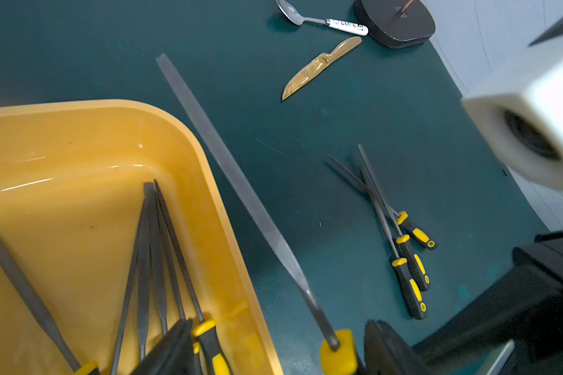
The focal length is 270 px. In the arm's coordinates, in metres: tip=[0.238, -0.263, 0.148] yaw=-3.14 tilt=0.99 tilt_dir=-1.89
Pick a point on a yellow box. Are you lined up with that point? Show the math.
Yellow box: at (48, 169)
Spot straight below the gripper: (209, 331)
Offset right in the image ≈ -0.124 m
Offset up in the image ≈ 0.098 m
Image right, in the arm's axes = (cos(yaw), sin(yaw)) = (cos(-3.14), sin(-3.14)) = (-1.000, -0.002)
Image up, in the arm's axes = (-sin(yaw), cos(yaw)) = (0.002, -1.000)
Move = offset right × image right + offset up × image up = -0.124 × (-1.000, -0.002) + 0.098 × (0.002, -1.000) = (0.124, -0.098) m
Goal = tip + move = (0.238, -0.263) + (0.124, -0.098) = (0.362, -0.361) m
Distance to move = √(0.124² + (-0.098)²) = 0.158 m
Lined up (within 0.02 m)? 0.158 ≥ 0.02, so no
